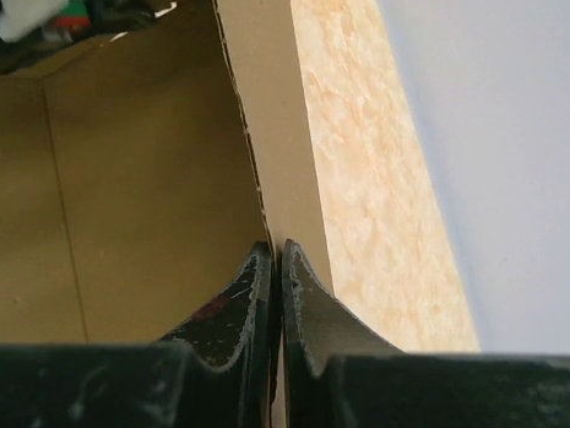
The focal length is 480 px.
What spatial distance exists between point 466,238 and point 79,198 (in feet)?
1.736

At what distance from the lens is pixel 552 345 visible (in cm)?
63.5

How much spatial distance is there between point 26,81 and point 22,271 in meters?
0.106

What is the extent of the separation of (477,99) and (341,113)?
0.618 feet

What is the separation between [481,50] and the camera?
542 mm

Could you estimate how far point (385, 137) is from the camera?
0.559 metres

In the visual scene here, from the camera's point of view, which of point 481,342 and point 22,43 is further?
point 481,342

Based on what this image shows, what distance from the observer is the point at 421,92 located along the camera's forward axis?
0.607 metres

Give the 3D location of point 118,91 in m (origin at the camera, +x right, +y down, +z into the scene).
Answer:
(-0.084, -0.062, 0.239)

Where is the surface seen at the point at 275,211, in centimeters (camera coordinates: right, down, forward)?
(-0.3, -0.1, 14.2)

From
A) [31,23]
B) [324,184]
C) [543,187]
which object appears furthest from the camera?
[543,187]

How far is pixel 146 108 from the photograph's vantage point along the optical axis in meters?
0.230

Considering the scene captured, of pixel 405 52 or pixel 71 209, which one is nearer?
pixel 71 209

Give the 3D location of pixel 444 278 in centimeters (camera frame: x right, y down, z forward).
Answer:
(20.6, 8.3, 62.3)

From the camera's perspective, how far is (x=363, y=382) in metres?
0.033

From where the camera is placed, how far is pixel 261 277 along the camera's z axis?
0.112 meters

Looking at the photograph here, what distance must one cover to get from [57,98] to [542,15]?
481mm

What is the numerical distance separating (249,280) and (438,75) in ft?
1.799

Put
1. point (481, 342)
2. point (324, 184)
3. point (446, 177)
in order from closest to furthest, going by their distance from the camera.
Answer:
1. point (324, 184)
2. point (446, 177)
3. point (481, 342)

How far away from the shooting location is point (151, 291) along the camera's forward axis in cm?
24.1

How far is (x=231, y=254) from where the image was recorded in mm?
210

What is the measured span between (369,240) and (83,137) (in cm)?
33.1

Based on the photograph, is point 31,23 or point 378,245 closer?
point 31,23
